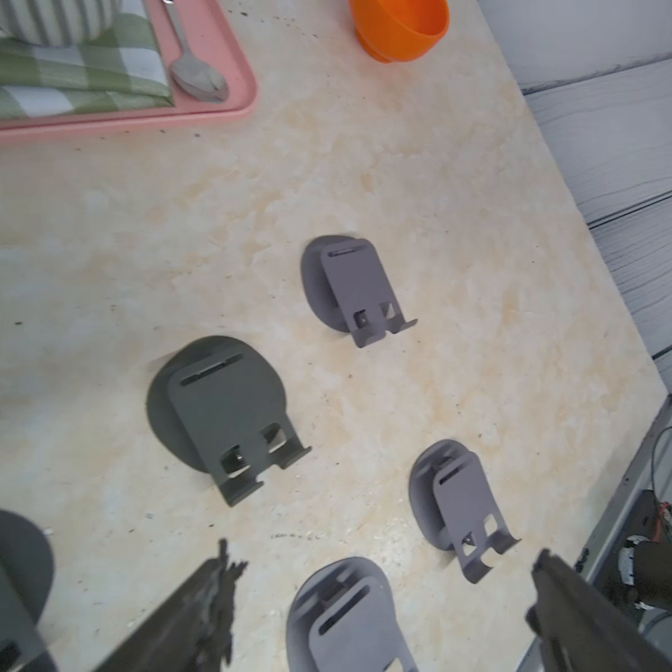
The displacement from the fingertips to the spoon in the end-effector frame is 13.2 cm left, 13.6 cm up and 27.9 cm forward.
